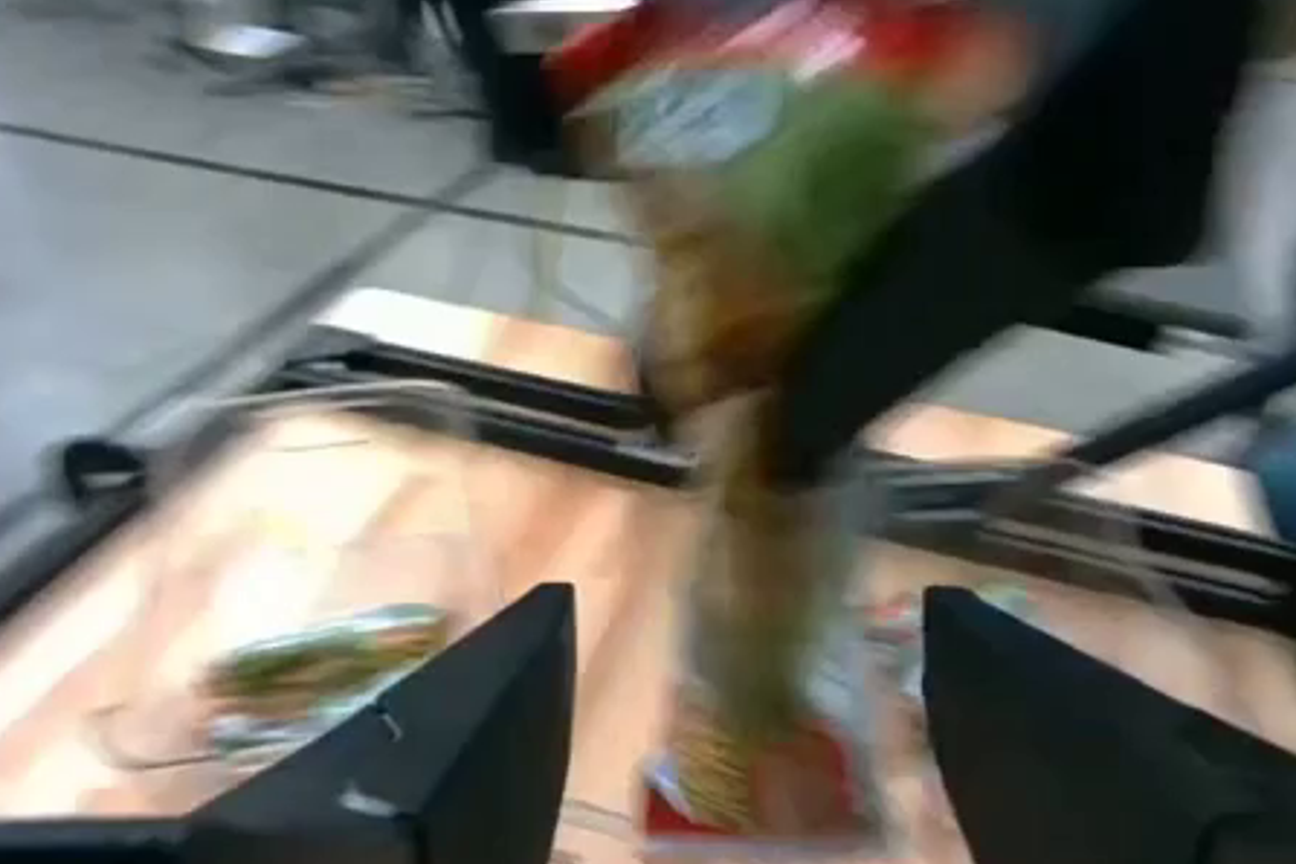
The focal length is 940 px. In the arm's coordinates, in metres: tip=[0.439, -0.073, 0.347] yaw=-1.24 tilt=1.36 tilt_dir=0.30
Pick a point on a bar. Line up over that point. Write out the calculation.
Bar: pixel (740, 392)
Spot straight below the gripper: (750, 623)
Error right in the picture ≈ -0.005 m
Error up in the picture ≈ 0.006 m
Picture right, in the arm's axes = (cos(yaw), sin(yaw)) = (cos(-1.24), sin(-1.24)) = (0.325, -0.946)
Picture up, in the arm's axes = (-sin(yaw), cos(yaw)) = (0.946, 0.325)
Move = error right × picture right + error up × picture up = -0.005 × (0.325, -0.946) + 0.006 × (0.946, 0.325) = (0.004, 0.007) m
Target = tip + move = (0.439, -0.073) + (0.004, 0.007) = (0.443, -0.066) m
Distance to move = √(0.004² + 0.007²) = 0.008 m
Already lined up (within 0.02 m)? 0.008 < 0.02, so yes
